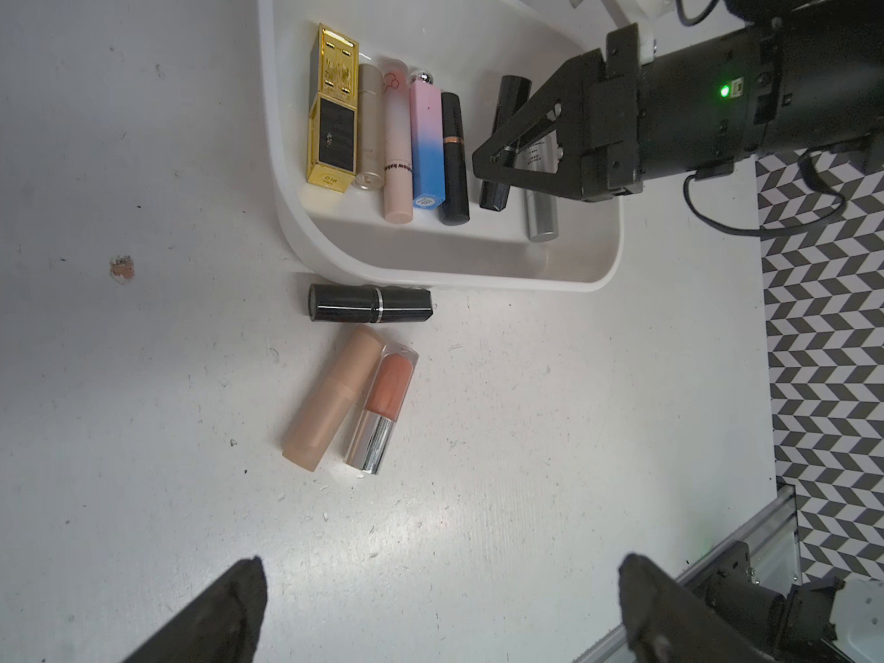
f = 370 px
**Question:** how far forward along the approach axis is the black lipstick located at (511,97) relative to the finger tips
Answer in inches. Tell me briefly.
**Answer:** The black lipstick located at (511,97): 9.3 inches.

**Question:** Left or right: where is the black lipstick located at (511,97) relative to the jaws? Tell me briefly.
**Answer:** I'd say right.

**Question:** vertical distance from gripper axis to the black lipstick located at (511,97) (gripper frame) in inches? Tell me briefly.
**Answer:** That's 4.8 inches up, gripper frame.

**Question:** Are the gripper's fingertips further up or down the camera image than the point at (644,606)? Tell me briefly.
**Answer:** In the camera image, the gripper's fingertips appear further up.

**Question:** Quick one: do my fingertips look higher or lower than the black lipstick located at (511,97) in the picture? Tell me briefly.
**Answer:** The fingertips are lower in the picture.

